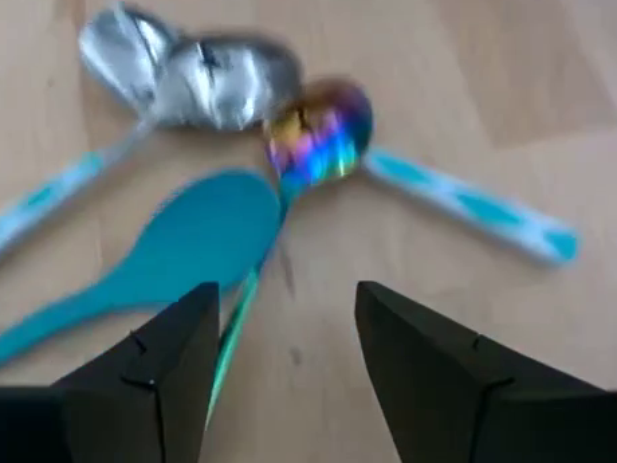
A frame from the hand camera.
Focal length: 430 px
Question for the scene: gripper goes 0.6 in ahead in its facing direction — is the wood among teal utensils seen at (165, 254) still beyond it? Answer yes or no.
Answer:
yes
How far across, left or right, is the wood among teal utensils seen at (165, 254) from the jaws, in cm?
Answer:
left: 3.7 cm
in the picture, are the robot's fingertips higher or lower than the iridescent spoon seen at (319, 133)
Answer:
lower
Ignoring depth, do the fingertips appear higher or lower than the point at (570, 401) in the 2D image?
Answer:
higher
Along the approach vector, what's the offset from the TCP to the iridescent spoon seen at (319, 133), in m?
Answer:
0.042 m
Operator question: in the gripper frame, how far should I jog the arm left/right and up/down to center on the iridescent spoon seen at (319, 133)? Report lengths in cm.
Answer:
right: 1.3 cm; up: 3.4 cm
